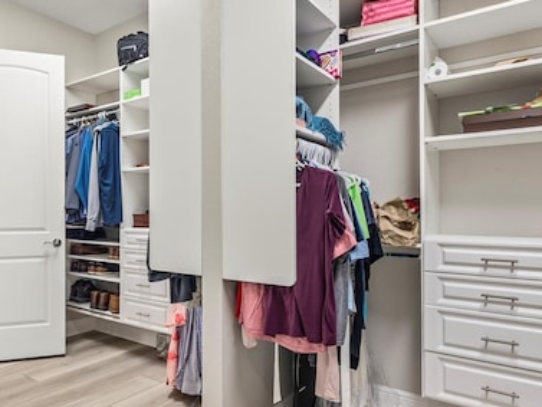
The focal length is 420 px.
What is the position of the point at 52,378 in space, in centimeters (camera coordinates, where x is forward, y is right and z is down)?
(264, -148, 118)

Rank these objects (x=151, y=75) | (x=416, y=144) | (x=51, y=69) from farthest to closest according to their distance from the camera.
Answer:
(x=51, y=69) > (x=416, y=144) > (x=151, y=75)

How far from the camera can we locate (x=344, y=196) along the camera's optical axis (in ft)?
5.94

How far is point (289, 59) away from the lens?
1.65 m

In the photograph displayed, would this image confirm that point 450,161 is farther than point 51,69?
No

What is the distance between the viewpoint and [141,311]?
305 cm

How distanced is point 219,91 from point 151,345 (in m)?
2.39

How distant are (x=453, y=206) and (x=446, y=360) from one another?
77 centimetres

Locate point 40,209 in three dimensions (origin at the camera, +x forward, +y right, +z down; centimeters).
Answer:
(310, -181, 4)

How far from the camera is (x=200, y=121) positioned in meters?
1.88

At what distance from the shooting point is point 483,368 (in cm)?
195

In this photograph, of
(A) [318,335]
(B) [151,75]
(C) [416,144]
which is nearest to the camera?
(A) [318,335]

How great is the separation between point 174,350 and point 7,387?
1.13 meters

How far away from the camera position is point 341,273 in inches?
68.4

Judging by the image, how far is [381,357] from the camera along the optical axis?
8.06 feet

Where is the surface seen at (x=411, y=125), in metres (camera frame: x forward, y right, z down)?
(2.42, 0.75, -0.42)

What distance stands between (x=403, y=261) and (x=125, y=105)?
2253 millimetres

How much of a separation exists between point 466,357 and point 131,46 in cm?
296

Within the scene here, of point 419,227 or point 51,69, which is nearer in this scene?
point 419,227

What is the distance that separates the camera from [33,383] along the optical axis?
2556 mm

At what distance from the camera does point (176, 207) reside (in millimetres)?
1948

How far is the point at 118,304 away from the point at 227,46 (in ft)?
7.72
